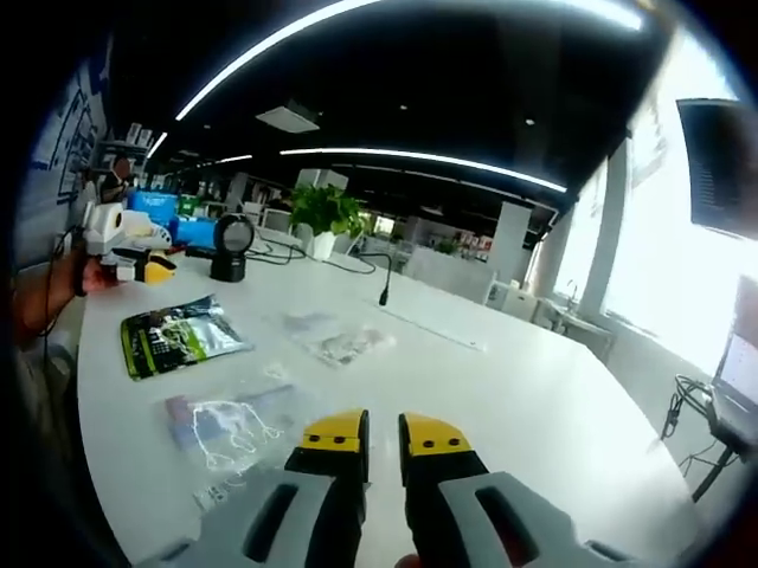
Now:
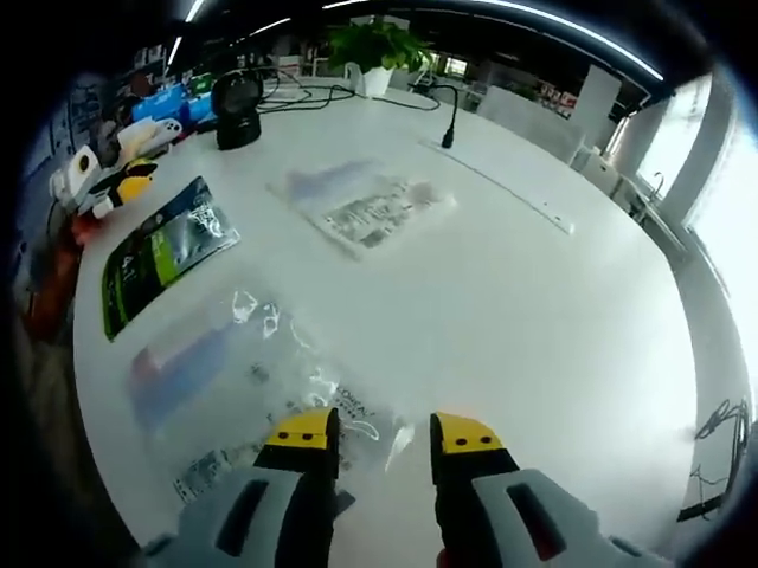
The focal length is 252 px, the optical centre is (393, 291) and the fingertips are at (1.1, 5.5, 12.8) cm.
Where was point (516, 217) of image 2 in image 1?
[439, 346]
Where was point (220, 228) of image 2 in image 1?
[238, 337]
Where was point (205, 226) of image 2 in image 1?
[225, 332]
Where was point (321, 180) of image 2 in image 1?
[303, 321]
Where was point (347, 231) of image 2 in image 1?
[328, 354]
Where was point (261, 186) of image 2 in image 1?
[258, 316]
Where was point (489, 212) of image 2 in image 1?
[419, 345]
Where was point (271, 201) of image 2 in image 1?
[271, 329]
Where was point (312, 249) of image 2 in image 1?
[307, 363]
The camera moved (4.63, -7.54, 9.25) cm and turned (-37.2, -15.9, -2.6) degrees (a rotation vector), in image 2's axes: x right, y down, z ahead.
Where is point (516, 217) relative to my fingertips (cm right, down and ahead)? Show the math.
Same point in image 1: (439, 346)
Lens distortion: too large to triangulate
Depth by eye ~ 28.1 cm
Right of the camera ~ 15.6 cm
Down from the camera ~ -9.5 cm
Offset = (right, down, depth) - fingertips = (15.6, -9.5, 28.1) - (1.1, 5.5, 12.8) = (14.5, -15.0, 15.3) cm
Would the fingertips close on that exact spot? no
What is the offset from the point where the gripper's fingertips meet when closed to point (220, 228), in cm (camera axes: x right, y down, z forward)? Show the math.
Same point in image 1: (238, 337)
Lens distortion: too large to triangulate
Depth by eye ~ 17.9 cm
Right of the camera ~ -15.3 cm
Down from the camera ~ -5.6 cm
Offset = (right, down, depth) - fingertips = (-15.3, -5.6, 17.9) - (1.1, 5.5, 12.8) = (-16.4, -11.1, 5.1) cm
Would the fingertips close on that exact spot? no
